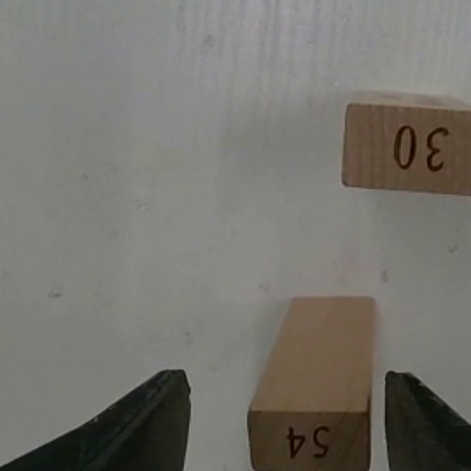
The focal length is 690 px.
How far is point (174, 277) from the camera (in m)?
0.208
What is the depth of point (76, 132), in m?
0.197
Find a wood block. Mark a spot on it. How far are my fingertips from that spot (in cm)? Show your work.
Where the fingertips would meet: pixel (280, 387), depth ≈ 14.9 cm
Wood block: pixel (309, 412), depth ≈ 13.5 cm
Forward = object depth - fingertip depth = 13.5 - 14.9 = -1.4 cm
Right of the fingertips ≈ 0.6 cm
Down from the fingertips ≈ 0.3 cm
Distance = √(forward² + right² + down²) = √((-1.4)² + 0.6² + 0.3²) = 1.6 cm
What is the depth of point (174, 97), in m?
0.191
